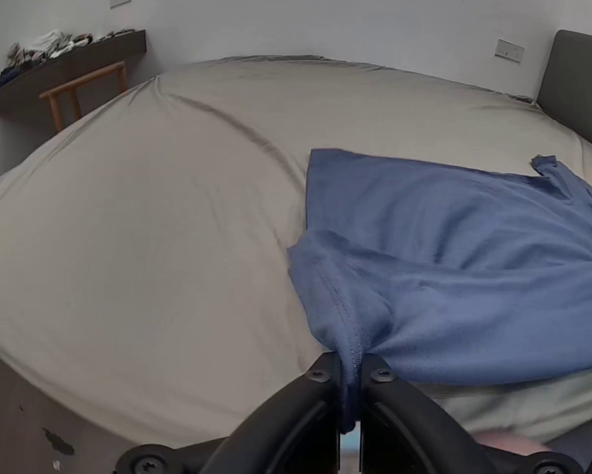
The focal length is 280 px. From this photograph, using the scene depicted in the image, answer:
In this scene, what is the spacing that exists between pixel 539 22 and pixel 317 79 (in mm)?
1309

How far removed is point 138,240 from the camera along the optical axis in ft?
0.973

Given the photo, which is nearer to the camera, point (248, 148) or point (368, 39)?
point (248, 148)

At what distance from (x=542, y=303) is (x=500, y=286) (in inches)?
1.87

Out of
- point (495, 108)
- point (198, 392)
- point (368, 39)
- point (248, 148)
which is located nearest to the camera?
point (198, 392)

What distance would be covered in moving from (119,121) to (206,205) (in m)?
0.534

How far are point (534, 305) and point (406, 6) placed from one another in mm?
1428

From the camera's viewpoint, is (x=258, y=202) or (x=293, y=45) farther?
(x=293, y=45)

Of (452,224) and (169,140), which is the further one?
(169,140)

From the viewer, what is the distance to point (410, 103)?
699 mm

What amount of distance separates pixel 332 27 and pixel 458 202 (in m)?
1.274

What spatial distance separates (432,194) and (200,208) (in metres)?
0.278

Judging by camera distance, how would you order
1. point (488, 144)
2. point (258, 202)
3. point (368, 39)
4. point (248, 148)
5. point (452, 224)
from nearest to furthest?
point (452, 224), point (258, 202), point (248, 148), point (488, 144), point (368, 39)

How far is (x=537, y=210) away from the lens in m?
0.277

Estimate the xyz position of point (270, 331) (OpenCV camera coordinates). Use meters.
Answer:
(-0.022, 0.075, 0.216)

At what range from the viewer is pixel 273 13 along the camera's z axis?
1.092 meters

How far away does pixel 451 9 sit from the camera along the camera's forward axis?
2.975ft

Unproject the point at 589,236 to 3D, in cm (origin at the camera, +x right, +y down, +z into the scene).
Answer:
(40.5, 0.1, 24.1)

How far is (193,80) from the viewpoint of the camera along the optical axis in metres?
0.911

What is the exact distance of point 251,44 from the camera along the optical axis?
1.215 m

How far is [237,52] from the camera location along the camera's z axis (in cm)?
125.1

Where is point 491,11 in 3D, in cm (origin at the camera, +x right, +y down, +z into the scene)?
(90.1, -114.8, 84.2)

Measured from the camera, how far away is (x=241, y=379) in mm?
189
